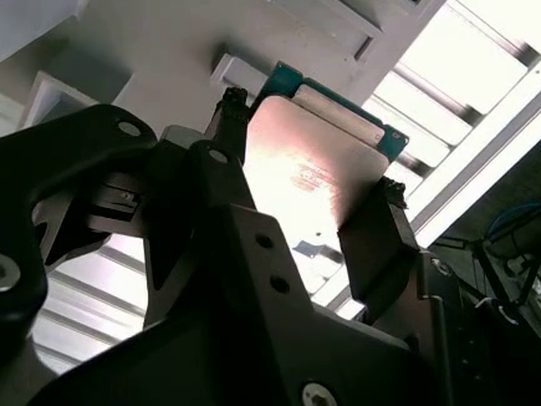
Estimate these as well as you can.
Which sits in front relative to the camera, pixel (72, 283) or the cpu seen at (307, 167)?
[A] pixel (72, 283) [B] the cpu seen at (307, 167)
B
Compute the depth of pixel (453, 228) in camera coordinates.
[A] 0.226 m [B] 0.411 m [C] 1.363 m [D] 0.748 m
C
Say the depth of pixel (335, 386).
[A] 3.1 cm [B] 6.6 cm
B
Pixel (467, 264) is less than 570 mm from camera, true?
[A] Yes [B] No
B
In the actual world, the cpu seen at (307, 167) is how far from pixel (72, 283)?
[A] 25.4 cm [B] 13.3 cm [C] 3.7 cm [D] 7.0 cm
A
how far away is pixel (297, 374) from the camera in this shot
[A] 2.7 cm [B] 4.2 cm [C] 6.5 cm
C
